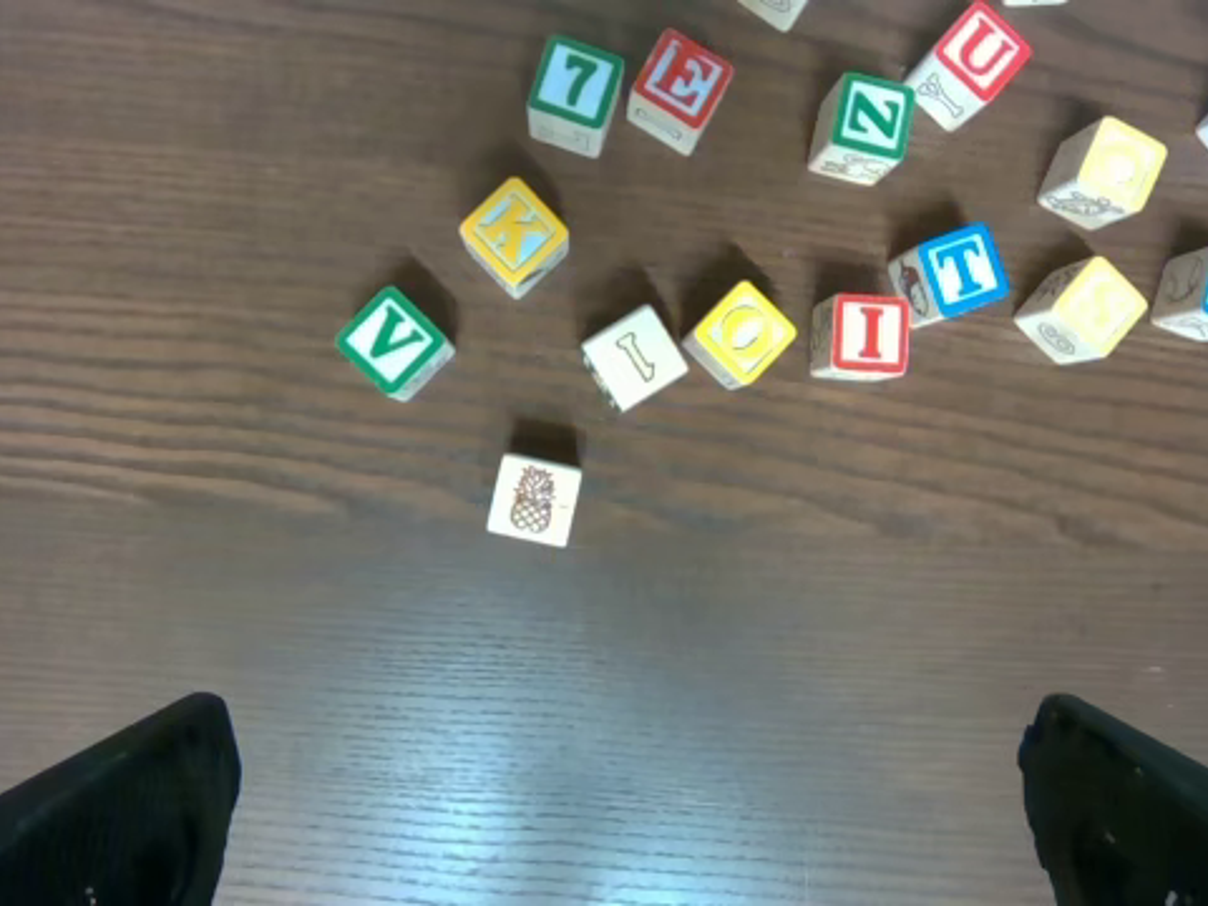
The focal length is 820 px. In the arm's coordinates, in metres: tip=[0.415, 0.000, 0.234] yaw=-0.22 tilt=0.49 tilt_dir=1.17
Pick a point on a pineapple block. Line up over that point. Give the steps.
Pineapple block: pixel (534, 499)
Where the gripper would land: (561, 552)
Gap right in the picture ≈ -0.011 m
Gap up in the picture ≈ 0.022 m
Picture right, in the arm's axes = (cos(yaw), sin(yaw)) = (cos(-0.22), sin(-0.22)) = (0.976, -0.218)
Picture up, in the arm's axes = (-sin(yaw), cos(yaw)) = (0.218, 0.976)
Move = gap right × picture right + gap up × picture up = -0.011 × (0.976, -0.218) + 0.022 × (0.218, 0.976) = (-0.006, 0.024) m
Goal = tip + move = (0.415, 0.000) + (-0.006, 0.024) = (0.409, 0.024) m
Length of the move = √((-0.006)² + 0.024²) = 0.025 m
Already lined up (within 0.02 m)? 0.025 ≥ 0.02, so no
